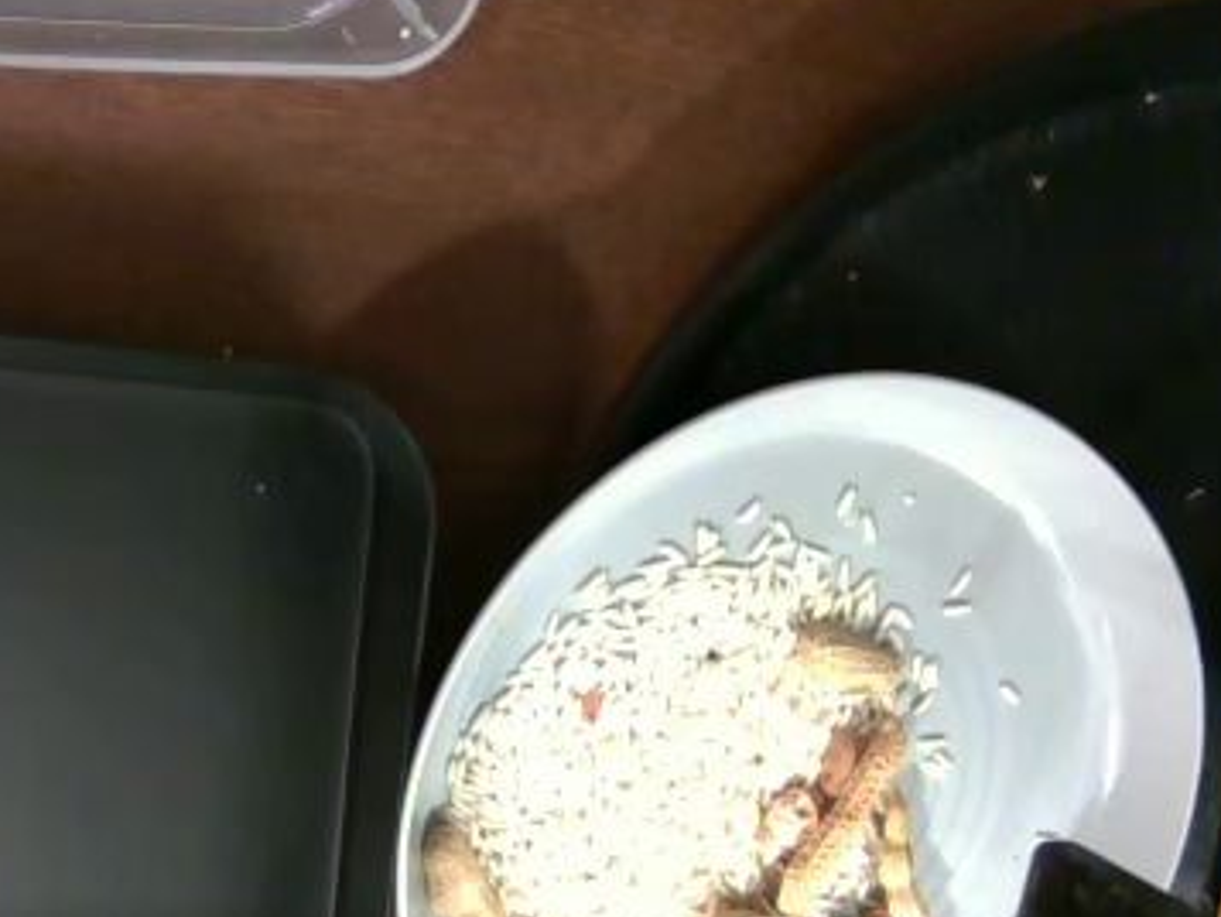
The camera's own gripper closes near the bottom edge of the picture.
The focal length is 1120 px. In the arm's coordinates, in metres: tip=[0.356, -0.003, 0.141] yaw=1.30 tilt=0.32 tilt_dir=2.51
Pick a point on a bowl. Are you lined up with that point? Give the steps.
Bowl: at (1065, 713)
Going straight down, the gripper lands at: (422, 570)
Gap right in the image ~ 0.151 m
Gap up in the image ~ -0.036 m
Image right, in the arm's axes = (cos(yaw), sin(yaw)) = (cos(1.30), sin(1.30)) = (0.267, 0.964)
Image up, in the arm's axes = (-sin(yaw), cos(yaw)) = (-0.964, 0.267)
Move = gap right * image right + gap up * image up = 0.151 * (0.267, 0.964) + (-0.036) * (-0.964, 0.267) = (0.075, 0.136) m
Goal = tip + move = (0.356, -0.003) + (0.075, 0.136) = (0.431, 0.133) m
Distance to move = sqrt(0.075**2 + 0.136**2) = 0.155 m
Lined up (within 0.02 m)? 0.155 >= 0.02, so no
